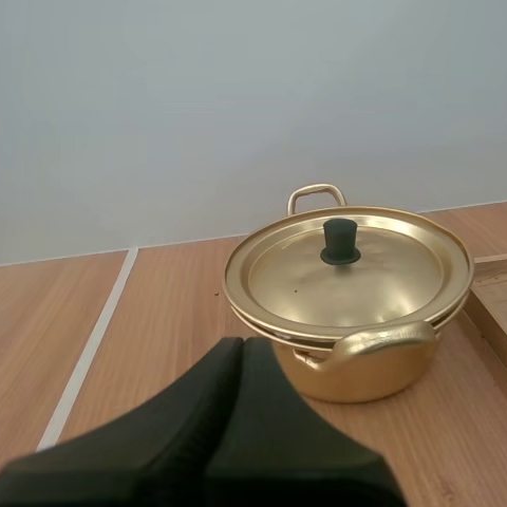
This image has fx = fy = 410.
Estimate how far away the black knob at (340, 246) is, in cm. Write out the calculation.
Physical size ≈ 3.0 cm
Edges: (340, 219), (340, 264)
Size in pixels = 264 - 219 = 45 px
Distance = focal length × physical size / size in pixels = 410 × 3.0 / 45 = 27.3 cm
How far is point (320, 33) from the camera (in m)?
0.392
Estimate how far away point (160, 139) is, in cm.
42.9
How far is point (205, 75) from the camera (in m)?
0.401
